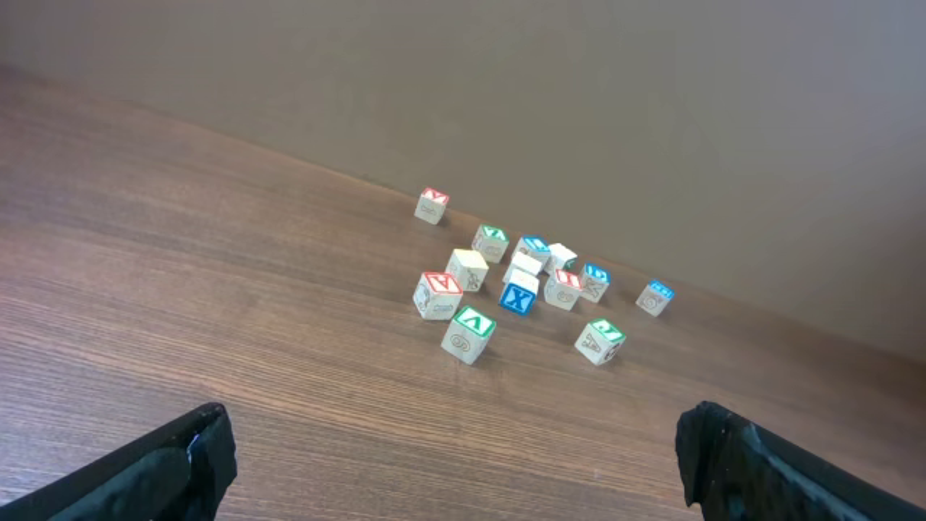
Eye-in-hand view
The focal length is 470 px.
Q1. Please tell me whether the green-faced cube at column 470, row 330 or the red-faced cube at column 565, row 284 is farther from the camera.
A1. the red-faced cube

